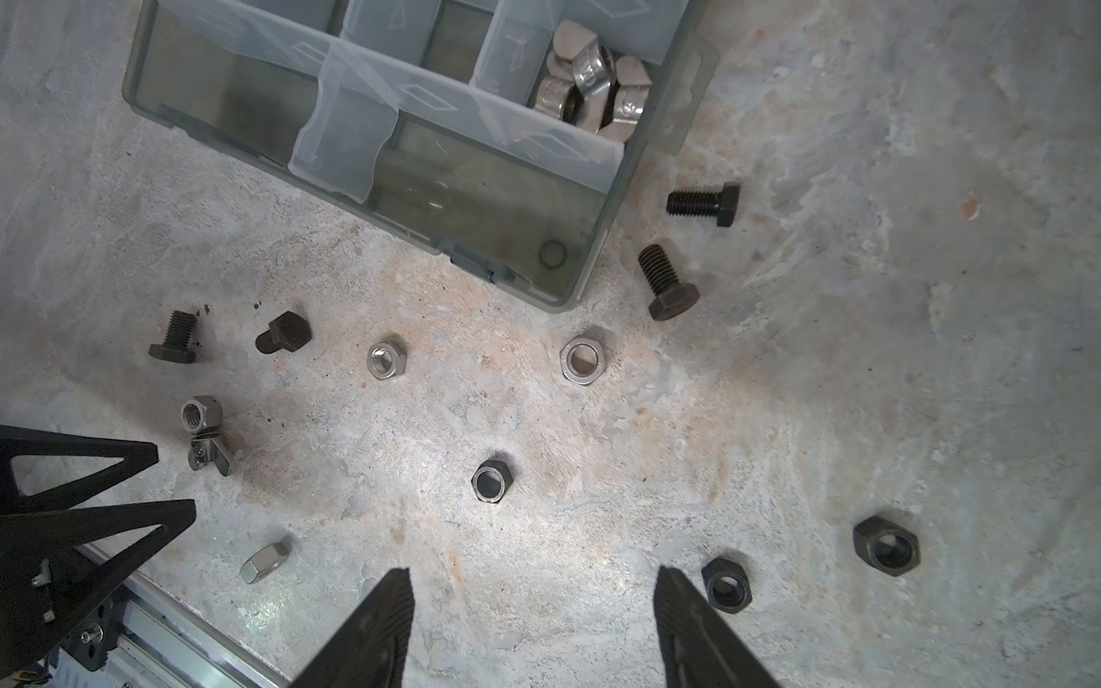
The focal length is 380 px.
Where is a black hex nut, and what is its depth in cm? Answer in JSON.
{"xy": [885, 543], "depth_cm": 18.2}
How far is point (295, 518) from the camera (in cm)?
27.4
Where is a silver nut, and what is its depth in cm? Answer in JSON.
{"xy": [200, 414], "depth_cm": 27.7}
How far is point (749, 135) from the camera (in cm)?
19.4
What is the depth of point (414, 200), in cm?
23.9
